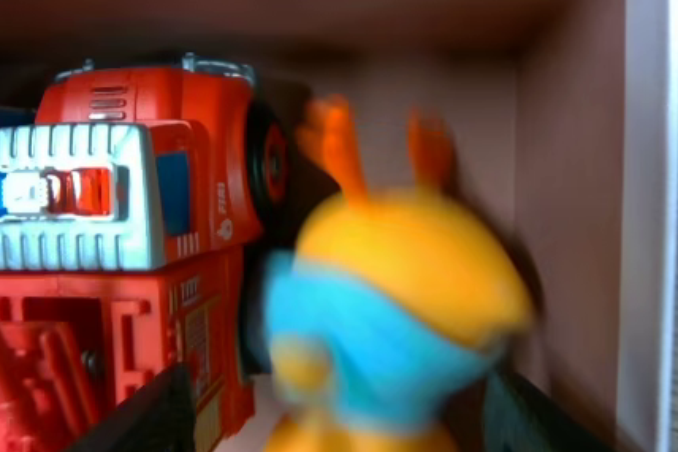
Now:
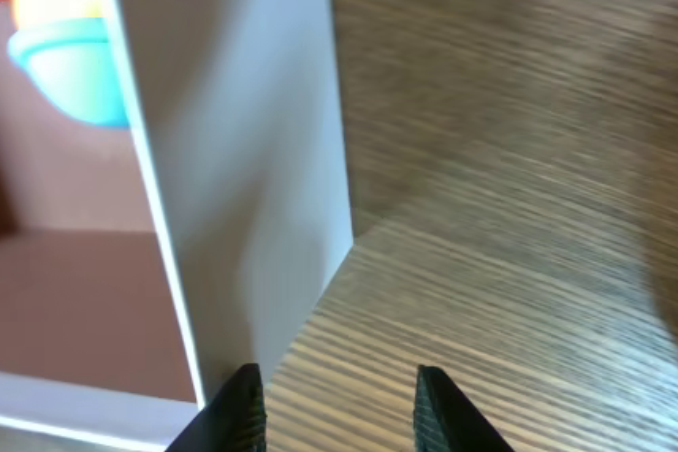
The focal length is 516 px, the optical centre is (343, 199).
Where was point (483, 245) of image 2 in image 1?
out of view
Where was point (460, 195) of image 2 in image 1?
out of view
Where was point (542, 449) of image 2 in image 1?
out of view
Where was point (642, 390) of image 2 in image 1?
out of view
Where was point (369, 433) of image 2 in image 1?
out of view
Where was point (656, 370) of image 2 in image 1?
out of view
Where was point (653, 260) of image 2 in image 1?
out of view
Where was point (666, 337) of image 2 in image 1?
out of view
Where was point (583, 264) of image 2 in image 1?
out of view
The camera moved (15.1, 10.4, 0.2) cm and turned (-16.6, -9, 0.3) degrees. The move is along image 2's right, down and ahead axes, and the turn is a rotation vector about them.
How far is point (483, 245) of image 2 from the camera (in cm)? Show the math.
In image 1: out of view, so can't triangulate
Depth by eye ≈ 16.2 cm
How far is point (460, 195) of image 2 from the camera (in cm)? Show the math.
In image 1: out of view, so can't triangulate
Depth by eye ≈ 15.8 cm
